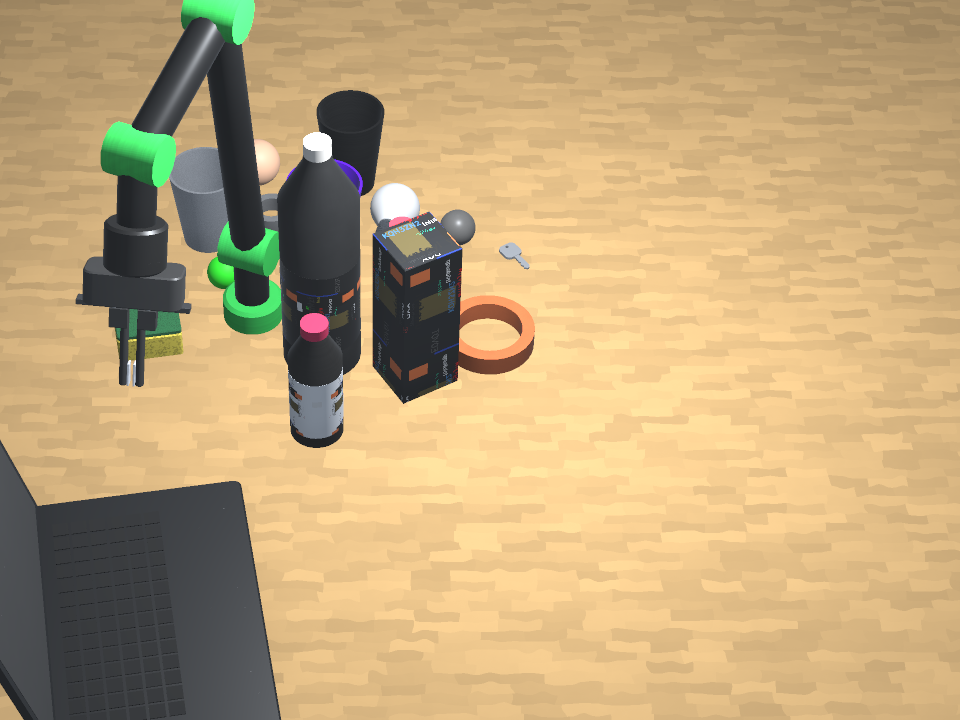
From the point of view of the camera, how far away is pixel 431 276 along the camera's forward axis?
2399mm

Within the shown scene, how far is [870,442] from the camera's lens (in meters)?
2.499

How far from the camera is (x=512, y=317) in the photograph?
259.8 centimetres

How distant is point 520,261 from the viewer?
8.794 feet

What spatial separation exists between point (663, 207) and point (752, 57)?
33.0 cm

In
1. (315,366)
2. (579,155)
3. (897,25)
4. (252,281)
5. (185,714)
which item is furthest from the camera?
(897,25)

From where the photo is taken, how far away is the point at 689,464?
97.12 inches

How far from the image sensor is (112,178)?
276.5 cm

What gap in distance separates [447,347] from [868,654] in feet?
1.865

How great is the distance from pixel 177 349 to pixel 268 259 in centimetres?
15.0

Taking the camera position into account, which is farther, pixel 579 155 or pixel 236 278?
pixel 579 155

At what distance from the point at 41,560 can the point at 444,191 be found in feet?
2.393

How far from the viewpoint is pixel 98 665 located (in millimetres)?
2236

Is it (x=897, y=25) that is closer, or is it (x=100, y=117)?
(x=100, y=117)

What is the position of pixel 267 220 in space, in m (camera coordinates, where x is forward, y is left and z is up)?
(2.692, 0.253, 0.166)

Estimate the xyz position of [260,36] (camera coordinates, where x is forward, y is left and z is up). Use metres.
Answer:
(2.971, 0.289, 0.425)

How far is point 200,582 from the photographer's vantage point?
91.13 inches
